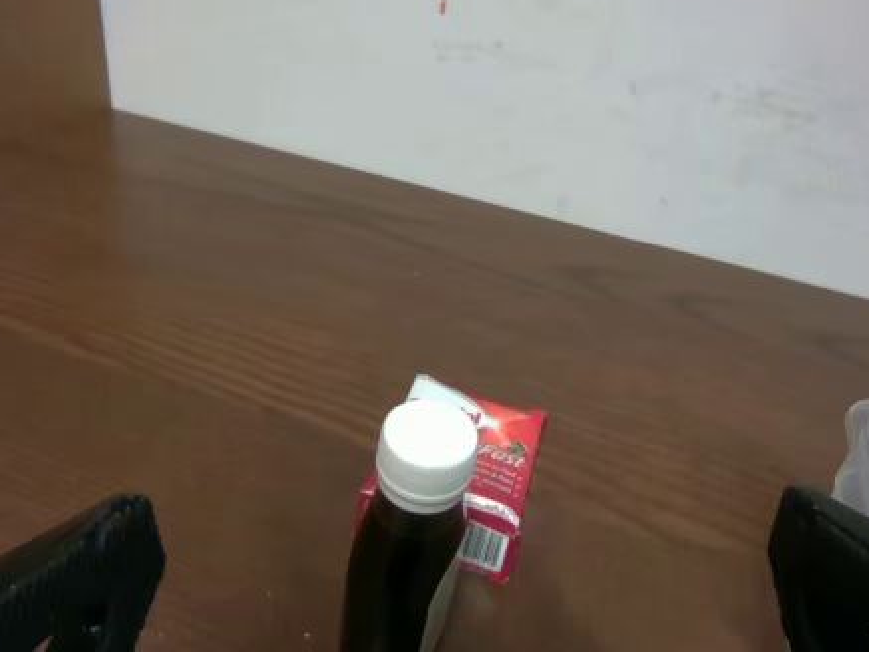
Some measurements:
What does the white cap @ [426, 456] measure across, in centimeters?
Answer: 2.8 centimeters
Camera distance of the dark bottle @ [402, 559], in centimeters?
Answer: 19.6 centimeters
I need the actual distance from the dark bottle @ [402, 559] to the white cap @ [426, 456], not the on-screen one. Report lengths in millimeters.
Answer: 37 millimeters
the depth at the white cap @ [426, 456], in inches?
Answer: 7.3 inches
